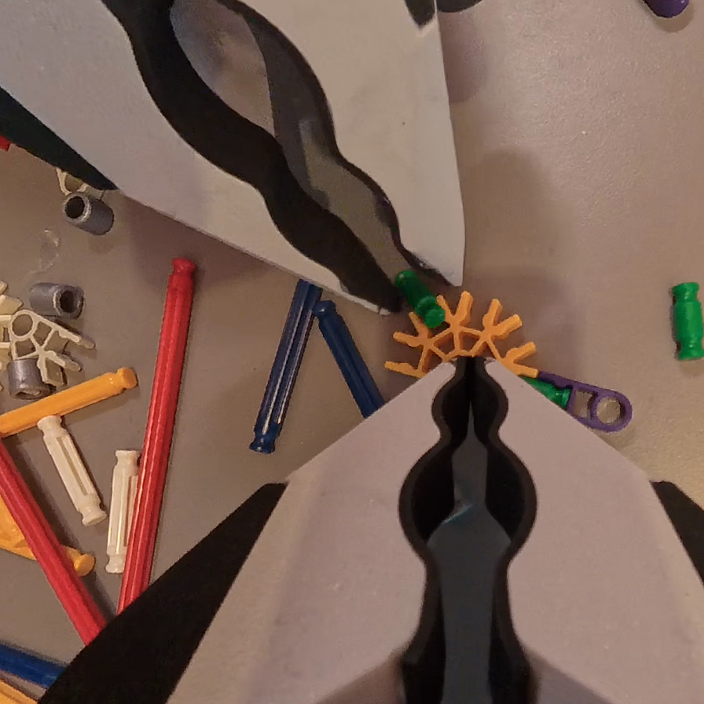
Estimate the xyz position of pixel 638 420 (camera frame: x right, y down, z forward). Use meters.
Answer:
(0.069, 0.017, 0.140)

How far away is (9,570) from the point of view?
199mm

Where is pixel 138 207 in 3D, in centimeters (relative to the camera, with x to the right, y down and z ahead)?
(-5.8, -4.0, 20.4)

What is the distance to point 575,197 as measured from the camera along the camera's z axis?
156 millimetres

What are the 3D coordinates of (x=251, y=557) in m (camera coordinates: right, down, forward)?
(-0.012, 0.027, 0.083)

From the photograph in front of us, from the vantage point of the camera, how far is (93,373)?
7.87 inches

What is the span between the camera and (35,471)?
201 mm

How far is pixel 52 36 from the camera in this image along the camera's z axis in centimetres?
11.0

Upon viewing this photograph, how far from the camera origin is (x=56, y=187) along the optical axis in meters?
0.21

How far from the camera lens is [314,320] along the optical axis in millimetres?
177

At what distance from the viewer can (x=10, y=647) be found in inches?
7.63

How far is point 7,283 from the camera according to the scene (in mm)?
216
